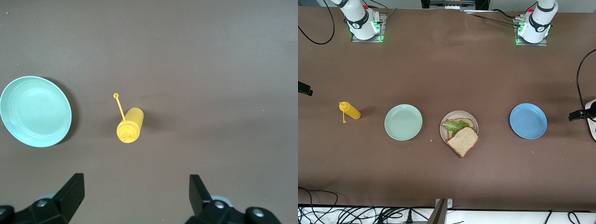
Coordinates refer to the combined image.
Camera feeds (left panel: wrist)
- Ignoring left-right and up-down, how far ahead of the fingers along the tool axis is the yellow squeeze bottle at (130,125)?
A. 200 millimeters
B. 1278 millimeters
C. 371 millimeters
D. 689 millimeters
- A.
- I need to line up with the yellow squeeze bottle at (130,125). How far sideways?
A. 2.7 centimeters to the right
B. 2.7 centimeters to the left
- B.
